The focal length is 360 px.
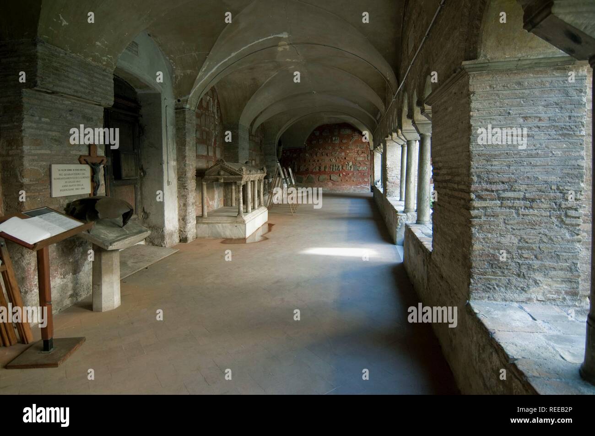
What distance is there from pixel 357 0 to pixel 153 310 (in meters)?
6.75

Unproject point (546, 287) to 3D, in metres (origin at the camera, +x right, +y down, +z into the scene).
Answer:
(2.07, 0.58, 2.95)

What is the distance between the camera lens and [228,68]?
9.61 m

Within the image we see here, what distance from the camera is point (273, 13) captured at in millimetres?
7906

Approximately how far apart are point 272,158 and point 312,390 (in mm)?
17489

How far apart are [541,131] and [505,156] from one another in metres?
0.33

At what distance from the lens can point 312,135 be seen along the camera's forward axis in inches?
1035

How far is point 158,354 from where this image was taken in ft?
12.1

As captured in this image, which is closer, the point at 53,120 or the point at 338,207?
the point at 53,120

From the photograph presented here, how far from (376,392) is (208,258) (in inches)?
211

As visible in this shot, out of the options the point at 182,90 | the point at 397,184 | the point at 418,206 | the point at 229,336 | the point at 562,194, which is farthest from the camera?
the point at 397,184

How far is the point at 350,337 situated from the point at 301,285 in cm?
189

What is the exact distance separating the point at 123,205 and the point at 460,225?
4381 millimetres

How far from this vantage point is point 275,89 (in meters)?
13.5

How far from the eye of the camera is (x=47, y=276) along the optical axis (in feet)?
12.1

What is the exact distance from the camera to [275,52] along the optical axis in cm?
1006

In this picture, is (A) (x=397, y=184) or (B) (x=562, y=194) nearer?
(B) (x=562, y=194)

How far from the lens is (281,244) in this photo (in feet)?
29.4

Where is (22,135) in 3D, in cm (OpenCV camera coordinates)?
(-341, -102, 439)

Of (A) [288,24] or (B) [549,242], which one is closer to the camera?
(B) [549,242]

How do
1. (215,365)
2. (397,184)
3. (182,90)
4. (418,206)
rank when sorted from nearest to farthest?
(215,365) → (418,206) → (182,90) → (397,184)

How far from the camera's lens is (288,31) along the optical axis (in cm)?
869

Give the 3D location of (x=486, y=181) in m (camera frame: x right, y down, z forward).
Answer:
(1.61, -0.31, 3.03)
